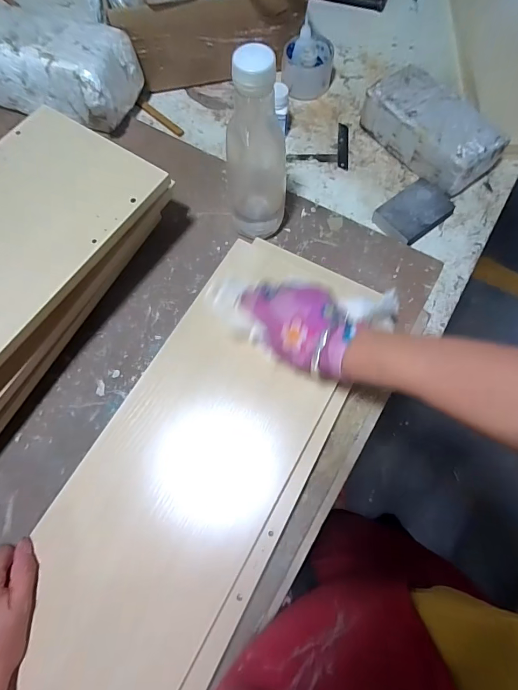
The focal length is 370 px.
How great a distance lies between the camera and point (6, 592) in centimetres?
33.6

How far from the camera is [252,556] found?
14.71 inches

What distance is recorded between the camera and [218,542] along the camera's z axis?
374 millimetres

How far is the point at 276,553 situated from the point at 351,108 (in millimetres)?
700

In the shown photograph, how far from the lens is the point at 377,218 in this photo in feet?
1.808

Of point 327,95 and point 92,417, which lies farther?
point 327,95

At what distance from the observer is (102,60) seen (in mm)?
531

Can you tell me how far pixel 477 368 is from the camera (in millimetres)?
286

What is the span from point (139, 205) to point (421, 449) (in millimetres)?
1239

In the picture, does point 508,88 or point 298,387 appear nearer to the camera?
point 298,387

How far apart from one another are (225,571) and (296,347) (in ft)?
0.756

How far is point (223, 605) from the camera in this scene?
1.171 ft

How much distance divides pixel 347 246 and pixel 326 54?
374 mm

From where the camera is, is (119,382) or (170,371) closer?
(170,371)

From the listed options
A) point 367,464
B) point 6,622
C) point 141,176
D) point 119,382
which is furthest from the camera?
point 367,464

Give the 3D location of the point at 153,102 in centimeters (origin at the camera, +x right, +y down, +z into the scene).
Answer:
(-18.7, -43.0, 65.9)

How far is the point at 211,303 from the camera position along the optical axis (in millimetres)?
414

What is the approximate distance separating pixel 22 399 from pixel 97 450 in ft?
0.425

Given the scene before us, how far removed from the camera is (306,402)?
0.417 m

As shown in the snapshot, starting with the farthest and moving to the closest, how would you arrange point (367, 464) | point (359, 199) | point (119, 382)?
point (367, 464), point (359, 199), point (119, 382)

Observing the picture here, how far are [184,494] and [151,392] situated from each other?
0.382ft

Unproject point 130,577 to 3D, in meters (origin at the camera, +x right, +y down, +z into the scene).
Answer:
(-0.128, 0.230, 0.367)

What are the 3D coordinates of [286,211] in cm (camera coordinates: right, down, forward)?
(4.2, -20.0, 55.6)
